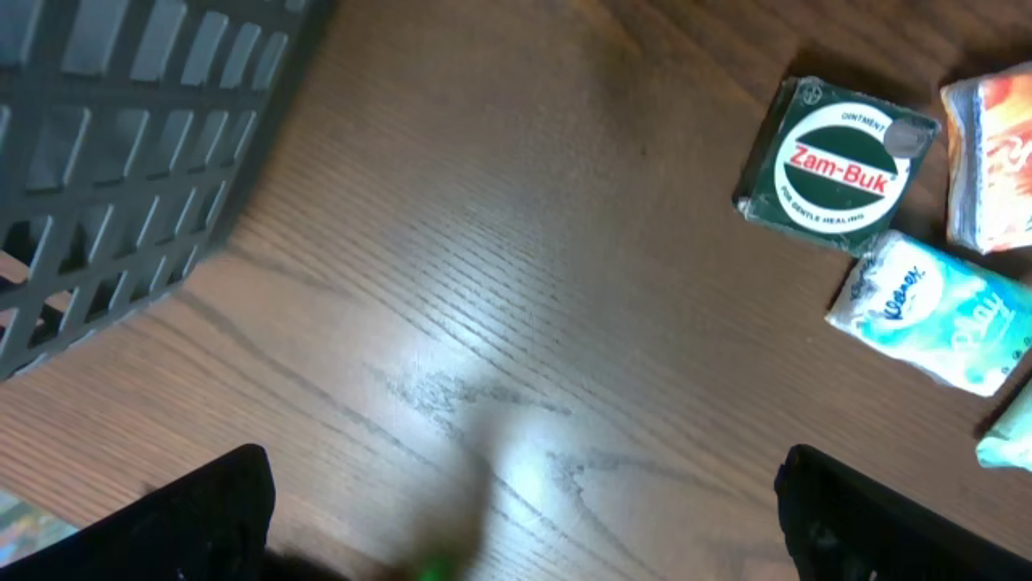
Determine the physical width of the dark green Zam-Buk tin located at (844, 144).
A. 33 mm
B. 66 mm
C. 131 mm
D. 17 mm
B. 66 mm
